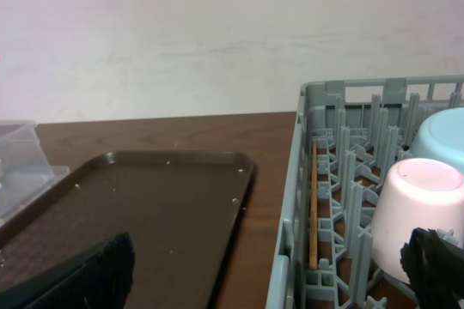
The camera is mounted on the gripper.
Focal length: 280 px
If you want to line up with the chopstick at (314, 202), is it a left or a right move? right
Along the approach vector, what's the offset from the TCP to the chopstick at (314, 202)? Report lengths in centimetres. 20.7 centimetres
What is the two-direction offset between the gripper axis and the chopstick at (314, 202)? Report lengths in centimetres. 5.7 centimetres to the right / 12.0 centimetres down
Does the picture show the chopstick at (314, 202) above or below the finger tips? above
